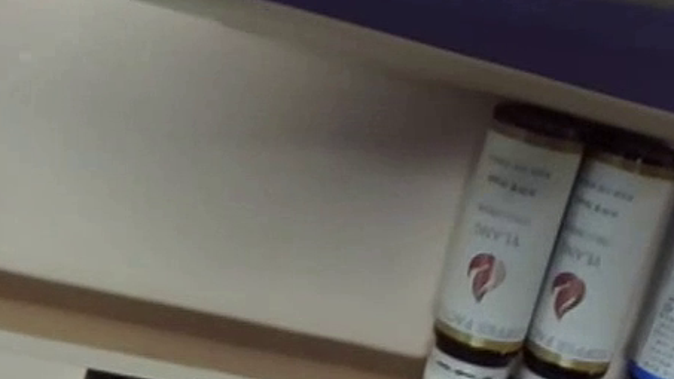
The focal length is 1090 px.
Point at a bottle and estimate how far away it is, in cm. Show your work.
Pixel: (509, 213)
Edges: (449, 243), (543, 273)
Span in the image = √((543 − 449)² + (273 − 243)²) = 99 px
True span ≈ 2.4 cm
Depth = focal length × true span ÷ span in the image = 1090 × 2.4 ÷ 99 = 26.4 cm
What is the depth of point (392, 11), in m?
0.269
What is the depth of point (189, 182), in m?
0.272
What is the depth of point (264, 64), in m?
0.265
